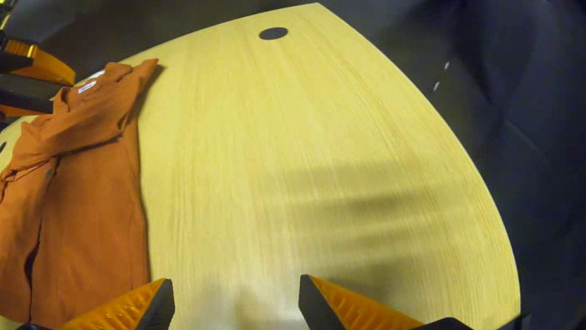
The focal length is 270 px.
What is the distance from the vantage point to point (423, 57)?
61.0cm

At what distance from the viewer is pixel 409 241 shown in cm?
19.4

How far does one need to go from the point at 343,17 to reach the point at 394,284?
595mm

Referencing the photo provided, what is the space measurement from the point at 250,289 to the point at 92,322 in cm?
13.7

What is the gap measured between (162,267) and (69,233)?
151 mm

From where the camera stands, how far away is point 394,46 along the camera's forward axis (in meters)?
0.586

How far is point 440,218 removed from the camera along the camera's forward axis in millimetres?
201

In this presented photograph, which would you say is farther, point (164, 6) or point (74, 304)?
point (164, 6)

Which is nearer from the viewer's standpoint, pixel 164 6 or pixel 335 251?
pixel 335 251

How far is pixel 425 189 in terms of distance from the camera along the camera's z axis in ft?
0.718

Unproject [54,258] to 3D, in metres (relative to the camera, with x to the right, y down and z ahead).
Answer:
(-0.281, 0.132, 0.206)

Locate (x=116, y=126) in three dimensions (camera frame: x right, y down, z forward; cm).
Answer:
(-26.1, -7.0, 33.0)

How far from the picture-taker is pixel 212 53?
1.423ft

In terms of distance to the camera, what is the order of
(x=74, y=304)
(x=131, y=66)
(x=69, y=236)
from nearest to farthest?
(x=74, y=304), (x=69, y=236), (x=131, y=66)

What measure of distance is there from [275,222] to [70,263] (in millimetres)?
244

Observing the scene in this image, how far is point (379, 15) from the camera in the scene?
50.8cm

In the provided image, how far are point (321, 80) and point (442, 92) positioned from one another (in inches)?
22.46

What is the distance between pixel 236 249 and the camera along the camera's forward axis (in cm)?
21.2

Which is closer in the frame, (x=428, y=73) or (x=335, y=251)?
(x=335, y=251)

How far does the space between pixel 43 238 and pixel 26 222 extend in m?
0.077

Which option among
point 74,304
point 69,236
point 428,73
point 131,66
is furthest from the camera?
point 428,73

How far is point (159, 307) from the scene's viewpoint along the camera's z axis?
9.8 centimetres

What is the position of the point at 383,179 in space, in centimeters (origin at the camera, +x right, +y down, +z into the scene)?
(8.3, 1.4, 23.2)
